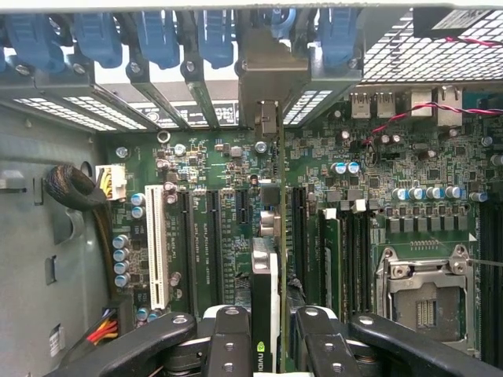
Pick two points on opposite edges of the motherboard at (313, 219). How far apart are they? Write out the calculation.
Physical size ≈ 27.4 cm
Endpoints: (114, 201), (479, 234)
Size in pixels = √((479 - 114)² + (234 - 201)²) = 366 px
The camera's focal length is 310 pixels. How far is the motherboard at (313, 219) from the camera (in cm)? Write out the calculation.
Distance = focal length · physical size / size in pixels = 310 · 27.4 / 366 = 23.2 cm
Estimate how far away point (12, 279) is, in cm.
13.7
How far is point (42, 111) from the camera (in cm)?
14.7
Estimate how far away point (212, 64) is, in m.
0.11
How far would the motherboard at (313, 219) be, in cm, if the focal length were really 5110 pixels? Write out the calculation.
Distance = focal length · physical size / size in pixels = 5110 · 27.4 / 366 = 382.6 cm
